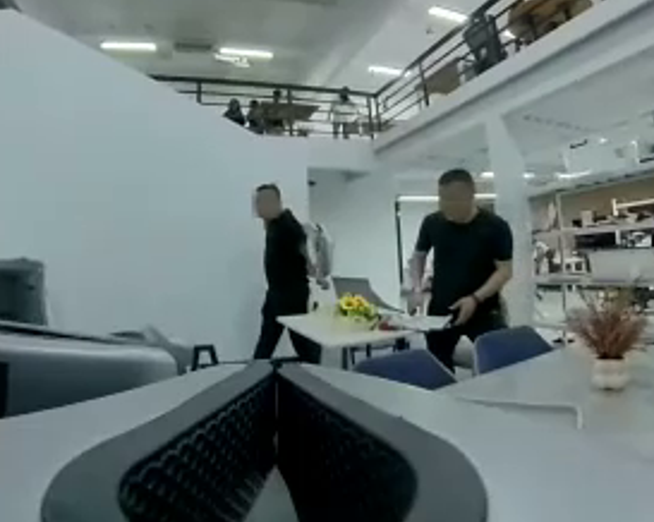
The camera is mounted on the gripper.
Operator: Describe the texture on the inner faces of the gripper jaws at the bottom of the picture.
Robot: Black, bumpy grid-like texture
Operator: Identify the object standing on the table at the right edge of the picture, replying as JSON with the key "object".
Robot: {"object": "vase of dried plants"}
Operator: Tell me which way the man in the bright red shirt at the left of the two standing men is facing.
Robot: The man on the left is wearing a black top, not a bright red shirt, and he is facing left.
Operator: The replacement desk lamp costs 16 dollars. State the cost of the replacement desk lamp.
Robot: 16 dollars
Operator: What's the spatial distance between the point near <327, 329> and pixel <240, 247>? Use m. Just the number.
Robot: 1.64
